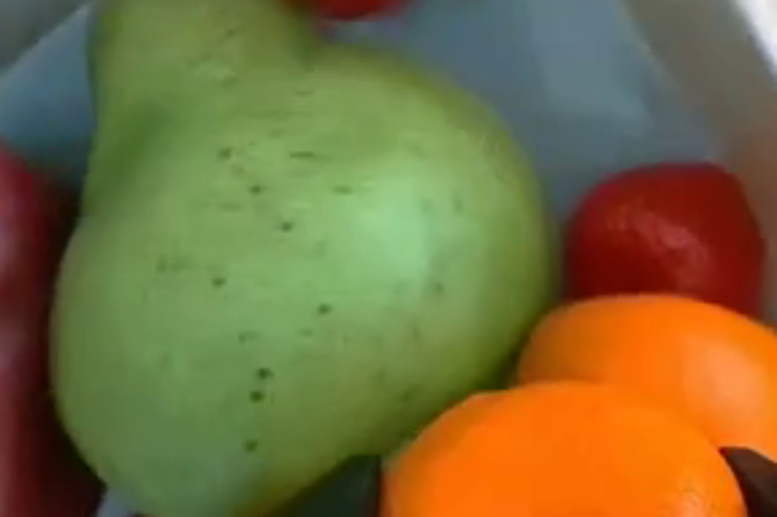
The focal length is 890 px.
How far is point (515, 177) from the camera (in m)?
0.120
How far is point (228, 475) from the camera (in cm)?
10.7
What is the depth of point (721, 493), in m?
0.089
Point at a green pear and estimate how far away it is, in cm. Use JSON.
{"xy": [304, 290], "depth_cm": 10.4}
